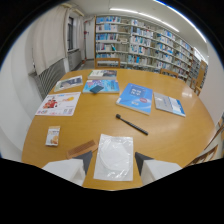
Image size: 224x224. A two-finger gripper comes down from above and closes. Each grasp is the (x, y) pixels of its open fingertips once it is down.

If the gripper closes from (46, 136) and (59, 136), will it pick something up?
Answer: Yes

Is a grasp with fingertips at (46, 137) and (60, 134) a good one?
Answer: Yes

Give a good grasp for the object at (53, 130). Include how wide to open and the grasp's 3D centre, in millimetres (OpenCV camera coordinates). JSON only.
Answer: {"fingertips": [[46, 135], [60, 136]], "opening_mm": 90, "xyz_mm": [-285, 113, 342]}

